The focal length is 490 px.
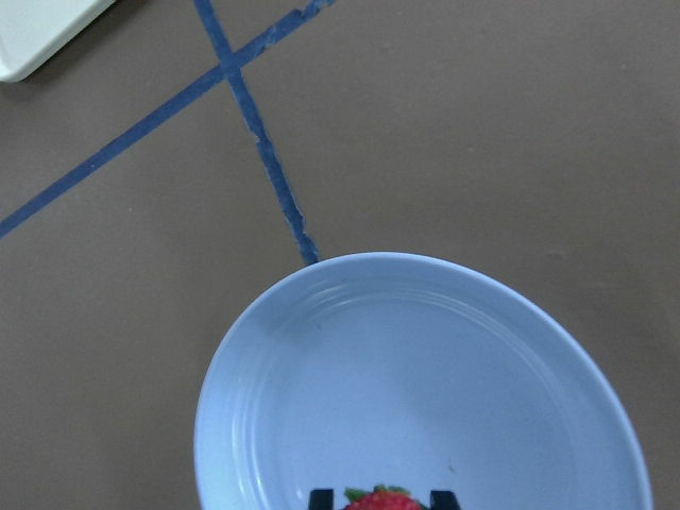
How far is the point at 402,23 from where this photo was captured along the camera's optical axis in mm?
237

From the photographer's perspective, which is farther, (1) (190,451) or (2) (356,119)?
(1) (190,451)

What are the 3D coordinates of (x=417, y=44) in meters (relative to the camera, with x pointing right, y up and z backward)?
(0.036, 0.100, -0.234)

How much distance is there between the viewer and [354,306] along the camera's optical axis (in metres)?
0.24

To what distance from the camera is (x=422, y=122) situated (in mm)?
233

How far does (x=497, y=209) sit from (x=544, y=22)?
0.273ft

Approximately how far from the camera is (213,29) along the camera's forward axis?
27.7cm

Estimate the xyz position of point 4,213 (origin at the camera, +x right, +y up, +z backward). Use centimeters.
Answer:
(-23.6, 2.8, -34.3)

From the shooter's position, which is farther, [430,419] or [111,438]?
[111,438]

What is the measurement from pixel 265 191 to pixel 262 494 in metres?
0.16

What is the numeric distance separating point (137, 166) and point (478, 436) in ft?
0.79

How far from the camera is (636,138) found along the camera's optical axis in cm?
20.1

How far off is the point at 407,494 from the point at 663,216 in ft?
0.54

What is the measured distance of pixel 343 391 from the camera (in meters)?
0.24

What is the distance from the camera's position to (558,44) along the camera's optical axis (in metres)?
0.21

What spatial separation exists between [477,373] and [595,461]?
0.06 meters

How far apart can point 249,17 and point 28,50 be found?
160 millimetres

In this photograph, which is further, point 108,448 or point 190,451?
point 108,448

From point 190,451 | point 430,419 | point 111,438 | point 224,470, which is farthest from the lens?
point 111,438

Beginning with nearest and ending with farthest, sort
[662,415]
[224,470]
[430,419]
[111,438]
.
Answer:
[662,415] < [430,419] < [224,470] < [111,438]

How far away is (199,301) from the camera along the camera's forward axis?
28.2 centimetres

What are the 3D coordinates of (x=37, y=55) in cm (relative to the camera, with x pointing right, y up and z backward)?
(-19.5, 12.7, -31.5)

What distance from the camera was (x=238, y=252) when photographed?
27.2 centimetres
